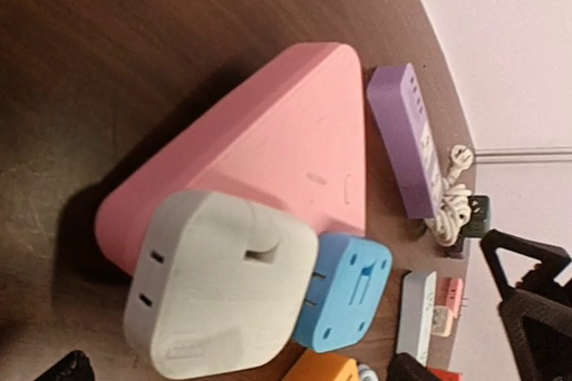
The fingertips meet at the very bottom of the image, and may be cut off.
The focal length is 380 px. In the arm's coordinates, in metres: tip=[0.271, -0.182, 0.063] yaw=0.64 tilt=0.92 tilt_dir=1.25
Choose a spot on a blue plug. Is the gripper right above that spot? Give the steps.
Blue plug: at (345, 291)
Spot straight below the gripper: (203, 362)
Gap right in the picture ≈ 0.081 m
Gap up in the picture ≈ 0.007 m
Picture right, in the arm's axes = (cos(yaw), sin(yaw)) = (cos(0.64), sin(0.64)) = (0.802, 0.597)
Picture up, in the arm's axes = (-sin(yaw), cos(yaw)) = (-0.597, 0.802)
Move = gap right × picture right + gap up × picture up = 0.081 × (0.802, 0.597) + 0.007 × (-0.597, 0.802) = (0.061, 0.054) m
New position = tip + move = (0.271, -0.182) + (0.061, 0.054) = (0.332, -0.128) m
Distance to move = √(0.061² + 0.054²) = 0.081 m
Lined up (within 0.02 m)? 0.081 ≥ 0.02, so no
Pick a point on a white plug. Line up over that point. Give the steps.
White plug: at (216, 284)
Spot straight below the gripper: (203, 362)
Gap right in the picture ≈ 0.001 m
Gap up in the picture ≈ 0.025 m
Picture right, in the arm's axes = (cos(yaw), sin(yaw)) = (cos(0.64), sin(0.64)) = (0.802, 0.597)
Picture up, in the arm's axes = (-sin(yaw), cos(yaw)) = (-0.597, 0.802)
Move = gap right × picture right + gap up × picture up = 0.001 × (0.802, 0.597) + 0.025 × (-0.597, 0.802) = (-0.014, 0.021) m
New position = tip + move = (0.271, -0.182) + (-0.014, 0.021) = (0.257, -0.161) m
Distance to move = √((-0.014)² + 0.021²) = 0.025 m
Already lined up (within 0.02 m)? 0.025 ≥ 0.02, so no
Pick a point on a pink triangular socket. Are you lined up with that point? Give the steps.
Pink triangular socket: at (281, 138)
Spot straight below the gripper: (203, 362)
Gap right in the picture ≈ 0.038 m
Gap up in the picture ≈ 0.071 m
Picture right, in the arm's axes = (cos(yaw), sin(yaw)) = (cos(0.64), sin(0.64)) = (0.802, 0.597)
Picture up, in the arm's axes = (-sin(yaw), cos(yaw)) = (-0.597, 0.802)
Move = gap right × picture right + gap up × picture up = 0.038 × (0.802, 0.597) + 0.071 × (-0.597, 0.802) = (-0.012, 0.080) m
New position = tip + move = (0.271, -0.182) + (-0.012, 0.080) = (0.259, -0.102) m
Distance to move = √((-0.012)² + 0.080²) = 0.081 m
Lined up (within 0.02 m)? 0.081 ≥ 0.02, so no
